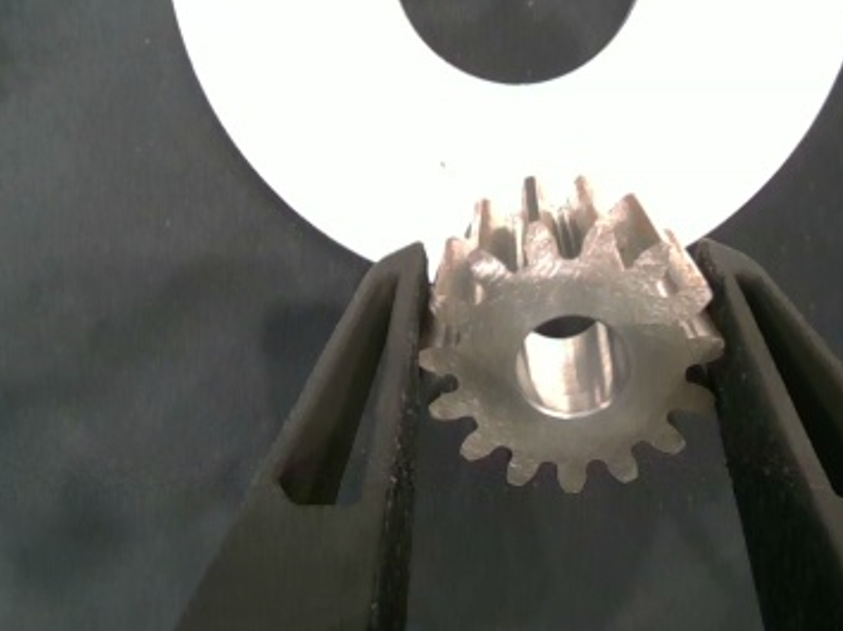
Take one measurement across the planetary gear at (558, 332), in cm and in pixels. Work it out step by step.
True span ≈ 3.7 cm
Edge pixels: (433, 311), (710, 359)
Span in pixels = √((710 − 433)² + (359 − 311)²) = 281 px
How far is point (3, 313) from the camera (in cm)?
17.8
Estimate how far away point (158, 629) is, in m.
0.201
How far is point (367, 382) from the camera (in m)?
0.096
